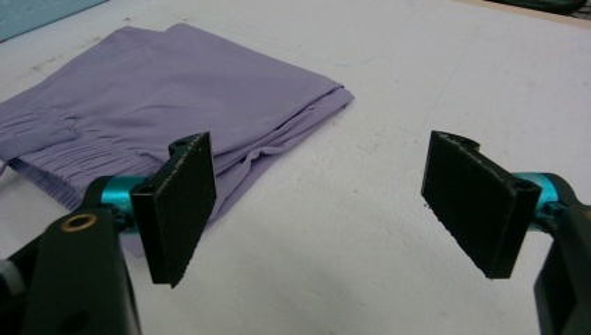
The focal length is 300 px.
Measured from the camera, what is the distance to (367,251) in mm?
169

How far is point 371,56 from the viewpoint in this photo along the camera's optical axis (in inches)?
11.67

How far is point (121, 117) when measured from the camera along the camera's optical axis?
0.792 ft

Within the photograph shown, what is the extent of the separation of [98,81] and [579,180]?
389 mm

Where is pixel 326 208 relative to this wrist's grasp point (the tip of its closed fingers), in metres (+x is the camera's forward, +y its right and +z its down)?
(0.075, 0.011, 0.019)

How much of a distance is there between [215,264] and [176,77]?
0.19m

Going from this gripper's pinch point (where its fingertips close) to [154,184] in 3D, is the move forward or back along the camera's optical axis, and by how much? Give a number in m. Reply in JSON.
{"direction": "back", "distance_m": 0.035}

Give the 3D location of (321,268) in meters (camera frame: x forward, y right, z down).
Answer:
(0.164, 0.014, 0.055)

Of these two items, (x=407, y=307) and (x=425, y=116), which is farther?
(x=425, y=116)

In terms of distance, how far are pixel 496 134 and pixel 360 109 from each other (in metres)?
0.10

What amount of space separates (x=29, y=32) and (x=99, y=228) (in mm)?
436

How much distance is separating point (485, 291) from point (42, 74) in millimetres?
408

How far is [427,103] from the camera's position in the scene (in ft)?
0.81

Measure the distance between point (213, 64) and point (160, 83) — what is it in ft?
0.17

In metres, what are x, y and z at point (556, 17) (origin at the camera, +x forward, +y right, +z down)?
(0.336, 0.292, -0.167)

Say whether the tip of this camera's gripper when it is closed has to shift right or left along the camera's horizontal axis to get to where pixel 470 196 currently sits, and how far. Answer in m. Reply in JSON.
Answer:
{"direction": "right", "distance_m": 0.043}

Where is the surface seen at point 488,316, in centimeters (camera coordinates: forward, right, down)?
(14.6, 9.4, 7.2)

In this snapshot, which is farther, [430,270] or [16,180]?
[16,180]

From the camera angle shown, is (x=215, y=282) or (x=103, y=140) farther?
(x=103, y=140)

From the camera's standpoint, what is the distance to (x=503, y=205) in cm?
7.6

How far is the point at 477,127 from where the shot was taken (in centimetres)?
22.8

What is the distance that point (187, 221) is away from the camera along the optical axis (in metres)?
0.09

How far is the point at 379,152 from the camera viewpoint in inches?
8.49

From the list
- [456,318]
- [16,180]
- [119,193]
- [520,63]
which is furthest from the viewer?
[520,63]

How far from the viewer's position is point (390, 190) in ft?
0.64

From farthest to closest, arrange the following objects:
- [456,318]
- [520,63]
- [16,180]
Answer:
[520,63] > [16,180] > [456,318]

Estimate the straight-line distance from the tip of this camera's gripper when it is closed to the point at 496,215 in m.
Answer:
0.06
